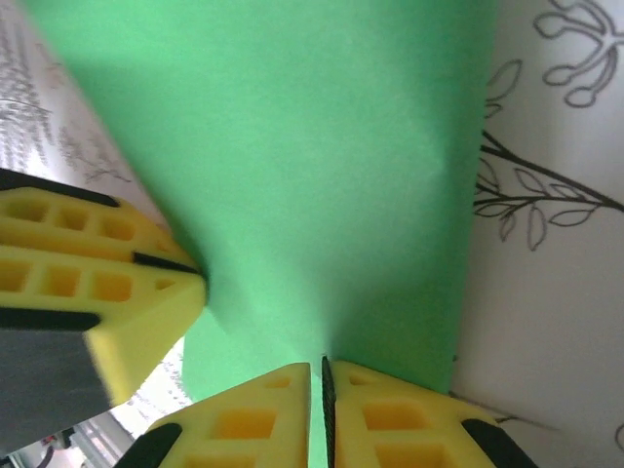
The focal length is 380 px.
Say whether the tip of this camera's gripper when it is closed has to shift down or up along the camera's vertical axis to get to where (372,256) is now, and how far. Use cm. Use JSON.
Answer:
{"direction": "up", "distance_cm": 3.1}

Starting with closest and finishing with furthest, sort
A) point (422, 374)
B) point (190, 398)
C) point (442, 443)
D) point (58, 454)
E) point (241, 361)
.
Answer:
point (442, 443) → point (422, 374) → point (241, 361) → point (190, 398) → point (58, 454)

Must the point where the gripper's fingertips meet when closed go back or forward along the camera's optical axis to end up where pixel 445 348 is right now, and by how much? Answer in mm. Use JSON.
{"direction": "back", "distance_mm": 19}

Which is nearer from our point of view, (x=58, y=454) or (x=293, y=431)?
(x=293, y=431)

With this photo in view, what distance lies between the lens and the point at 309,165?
77 millimetres

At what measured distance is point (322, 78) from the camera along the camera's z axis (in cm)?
6.8

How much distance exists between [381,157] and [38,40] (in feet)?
0.525

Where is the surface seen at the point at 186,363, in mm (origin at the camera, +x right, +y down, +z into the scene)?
(-51, 52, 152)

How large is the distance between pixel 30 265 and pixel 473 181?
0.103 metres

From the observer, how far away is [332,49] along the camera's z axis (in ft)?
0.213

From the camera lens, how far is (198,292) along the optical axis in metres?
0.120

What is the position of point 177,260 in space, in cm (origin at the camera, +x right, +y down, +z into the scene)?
(-4.3, 0.9, 12.0)

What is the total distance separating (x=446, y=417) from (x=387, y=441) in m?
0.013

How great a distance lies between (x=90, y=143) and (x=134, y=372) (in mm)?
94

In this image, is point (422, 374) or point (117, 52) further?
point (117, 52)

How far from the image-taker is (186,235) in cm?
12.2

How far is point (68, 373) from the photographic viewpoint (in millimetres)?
94

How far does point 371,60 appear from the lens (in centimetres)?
6.1

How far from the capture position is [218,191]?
0.102 m

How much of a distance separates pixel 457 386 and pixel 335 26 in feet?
0.237

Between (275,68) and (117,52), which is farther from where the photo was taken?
(117,52)

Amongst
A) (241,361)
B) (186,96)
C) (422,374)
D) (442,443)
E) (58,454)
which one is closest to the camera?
(442,443)

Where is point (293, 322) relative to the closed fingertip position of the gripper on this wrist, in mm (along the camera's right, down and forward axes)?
(-7, -13, 4)

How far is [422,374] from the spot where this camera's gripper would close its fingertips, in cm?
2.7

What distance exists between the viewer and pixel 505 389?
0.234 feet

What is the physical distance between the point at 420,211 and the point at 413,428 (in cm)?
4.1

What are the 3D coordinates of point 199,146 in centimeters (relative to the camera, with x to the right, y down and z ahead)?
(-3.1, -2.3, 10.3)
